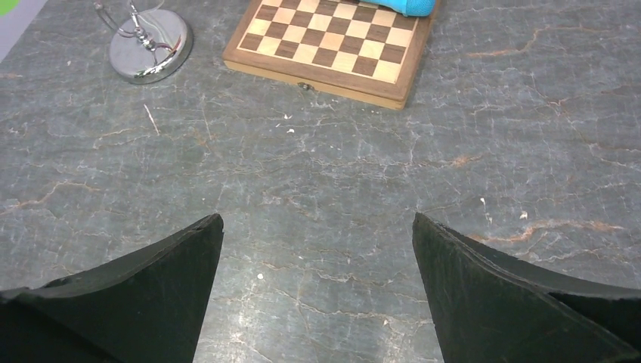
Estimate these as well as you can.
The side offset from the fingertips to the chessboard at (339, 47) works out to 3.1 cm to the right.
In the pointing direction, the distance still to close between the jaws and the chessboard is 37.3 cm.
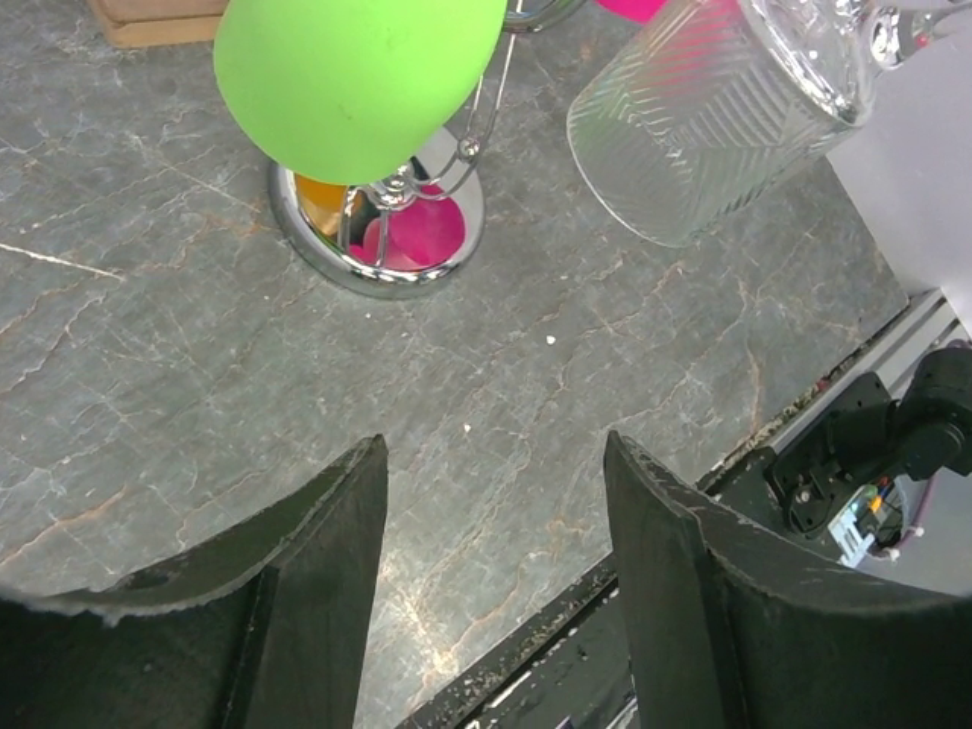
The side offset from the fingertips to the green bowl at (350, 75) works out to 4.3 cm to the left.
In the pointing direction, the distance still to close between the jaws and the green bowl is 10.8 cm.
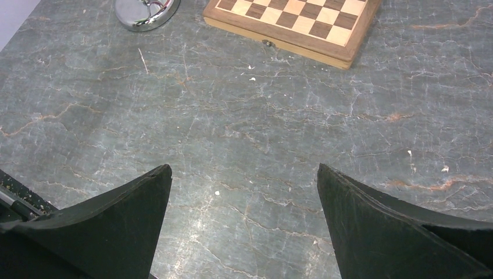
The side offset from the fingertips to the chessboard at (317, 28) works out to 12.2 cm to the right.
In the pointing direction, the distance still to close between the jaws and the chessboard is 32.8 cm.
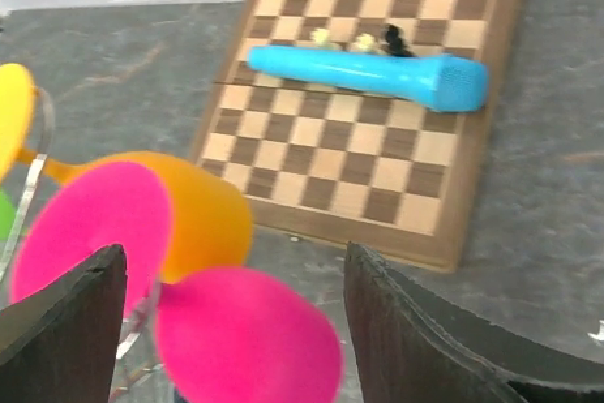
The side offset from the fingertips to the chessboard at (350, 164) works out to 10.4 cm to the right.
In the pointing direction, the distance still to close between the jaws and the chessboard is 26.7 cm.
